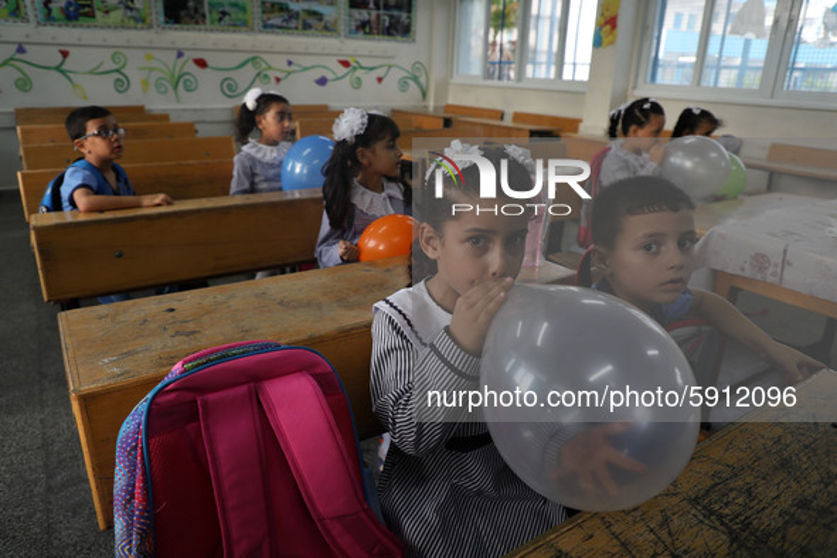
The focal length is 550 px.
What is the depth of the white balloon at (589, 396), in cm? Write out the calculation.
Opposite edges: (592, 290), (592, 512)
Real span ≈ 20.9 cm
Span in the image = 512 - 290 = 222 px
Distance from the camera = focal length × real span / span in the image = 550 × 20.9 / 222 = 51.8 cm
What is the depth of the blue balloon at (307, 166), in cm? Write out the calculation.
Opposite edges: (307, 135), (307, 189)
Real span ≈ 23.5 cm
Span in the image = 189 - 135 = 54 px
Distance from the camera = focal length × real span / span in the image = 550 × 23.5 / 54 = 239.4 cm
